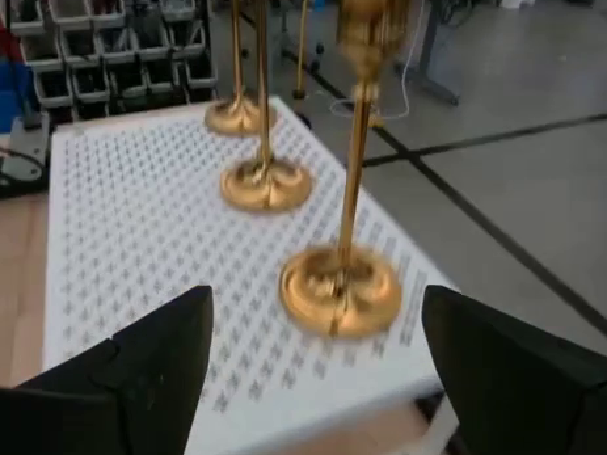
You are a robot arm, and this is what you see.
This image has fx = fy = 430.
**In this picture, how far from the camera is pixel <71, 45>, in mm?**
1861 mm.

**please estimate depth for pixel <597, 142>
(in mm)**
2459 mm.

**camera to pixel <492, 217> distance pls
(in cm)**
191.1 cm.

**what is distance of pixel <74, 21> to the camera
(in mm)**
1779 mm.

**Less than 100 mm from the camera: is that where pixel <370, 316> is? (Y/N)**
N.

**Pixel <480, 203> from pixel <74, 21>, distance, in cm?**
196.9 cm.

